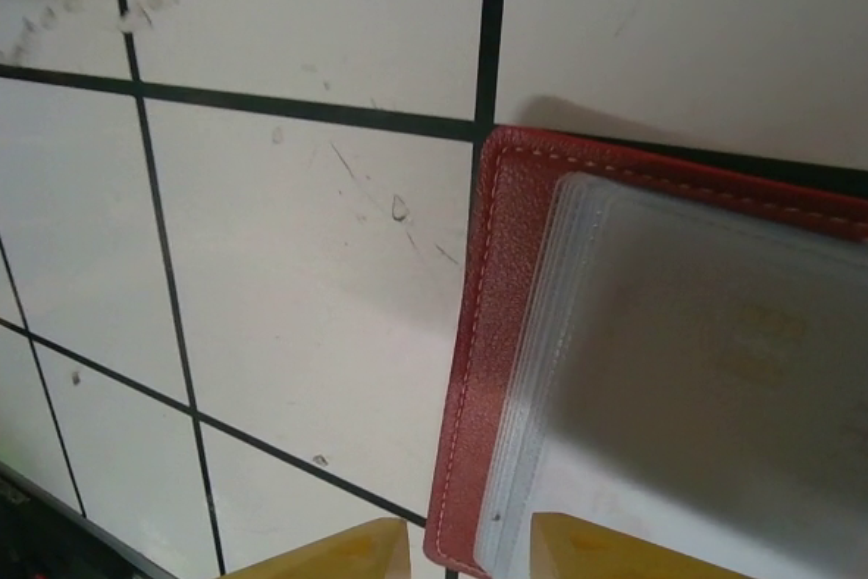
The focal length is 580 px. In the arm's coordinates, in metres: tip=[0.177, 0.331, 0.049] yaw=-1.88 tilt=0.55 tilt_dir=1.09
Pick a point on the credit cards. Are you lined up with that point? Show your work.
Credit cards: at (751, 356)
Where the gripper would land: (536, 464)
Error right in the image ≈ 0.034 m
Error up in the image ≈ 0.030 m
Image right, in the arm's axes = (cos(yaw), sin(yaw)) = (cos(-1.88), sin(-1.88)) = (-0.304, -0.953)
Image up, in the arm's axes = (-sin(yaw), cos(yaw)) = (0.953, -0.304)
Move = error right × image right + error up × image up = 0.034 × (-0.304, -0.953) + 0.030 × (0.953, -0.304) = (0.018, -0.042) m
New position = tip + move = (0.177, 0.331) + (0.018, -0.042) = (0.195, 0.289) m
Length of the move = √(0.018² + (-0.042)²) = 0.046 m
Lined up (within 0.02 m)? 0.046 ≥ 0.02, so no
